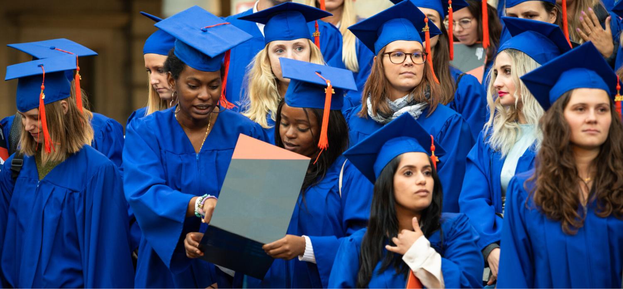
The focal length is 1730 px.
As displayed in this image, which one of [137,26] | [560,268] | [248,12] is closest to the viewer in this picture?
[560,268]

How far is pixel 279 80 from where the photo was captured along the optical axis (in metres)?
11.4

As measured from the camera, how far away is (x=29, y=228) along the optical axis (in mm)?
10078

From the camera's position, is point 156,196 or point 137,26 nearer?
point 156,196

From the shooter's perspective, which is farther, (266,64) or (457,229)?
(266,64)

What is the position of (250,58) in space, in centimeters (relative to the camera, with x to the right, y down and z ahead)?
(-45, -64, 1289)

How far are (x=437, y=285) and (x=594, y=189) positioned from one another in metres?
0.82

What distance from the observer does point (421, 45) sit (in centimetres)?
1056

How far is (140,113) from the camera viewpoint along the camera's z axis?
39.6 ft

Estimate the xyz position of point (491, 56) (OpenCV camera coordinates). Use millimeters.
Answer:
(1314, -640, 12562)

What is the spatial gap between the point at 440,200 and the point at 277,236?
0.78 m

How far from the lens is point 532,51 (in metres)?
9.41

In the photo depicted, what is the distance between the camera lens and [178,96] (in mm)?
9398

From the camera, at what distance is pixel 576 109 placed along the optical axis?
7430 mm

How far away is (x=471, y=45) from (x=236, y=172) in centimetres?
542

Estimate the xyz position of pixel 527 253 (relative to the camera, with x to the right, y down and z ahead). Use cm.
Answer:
(94, 47, 754)

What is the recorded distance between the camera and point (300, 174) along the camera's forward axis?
8211mm

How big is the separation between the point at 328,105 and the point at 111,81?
31.0ft

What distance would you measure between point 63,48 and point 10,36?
20.9 ft

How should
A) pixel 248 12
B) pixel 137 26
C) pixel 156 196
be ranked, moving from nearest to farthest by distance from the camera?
1. pixel 156 196
2. pixel 248 12
3. pixel 137 26

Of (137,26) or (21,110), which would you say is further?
(137,26)

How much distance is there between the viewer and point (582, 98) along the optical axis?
291 inches

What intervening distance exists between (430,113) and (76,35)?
861 cm
